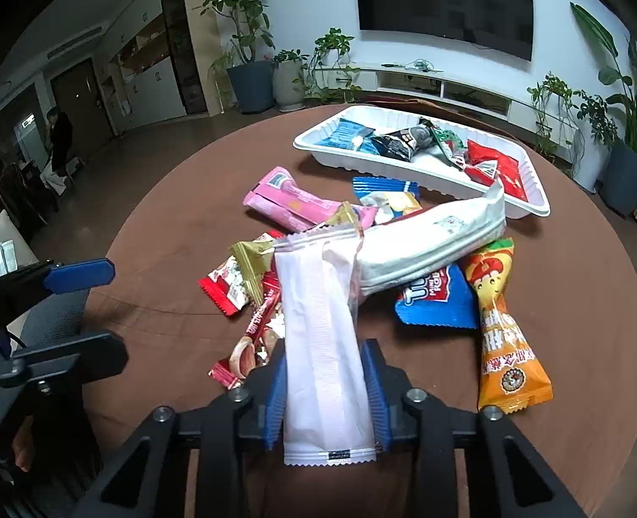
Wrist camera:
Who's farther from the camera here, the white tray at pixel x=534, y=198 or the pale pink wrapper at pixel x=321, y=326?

The white tray is further.

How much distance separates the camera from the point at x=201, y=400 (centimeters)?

The point at x=201, y=400 sits about 12.1 cm away.

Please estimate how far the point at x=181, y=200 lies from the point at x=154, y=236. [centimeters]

The distance is about 6.1 cm.

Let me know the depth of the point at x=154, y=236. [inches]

The point at x=154, y=236 sits about 9.1 in away.

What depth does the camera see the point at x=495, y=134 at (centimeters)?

Its depth is about 36.5 cm.

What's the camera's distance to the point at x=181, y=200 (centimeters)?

It's about 27.3 cm away.

